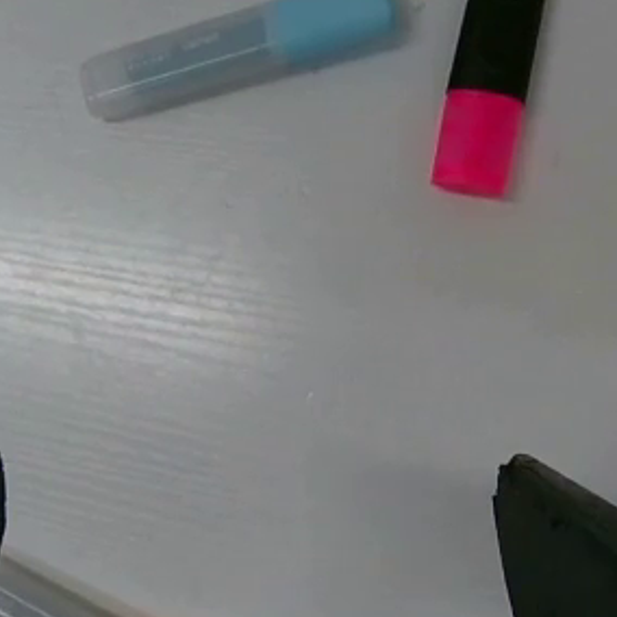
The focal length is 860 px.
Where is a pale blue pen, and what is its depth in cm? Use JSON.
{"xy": [320, 24], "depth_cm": 29.9}
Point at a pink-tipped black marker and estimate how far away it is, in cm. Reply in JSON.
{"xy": [489, 79], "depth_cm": 29.1}
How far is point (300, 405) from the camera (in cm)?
31.5
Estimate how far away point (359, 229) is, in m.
0.312
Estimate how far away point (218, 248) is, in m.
0.320
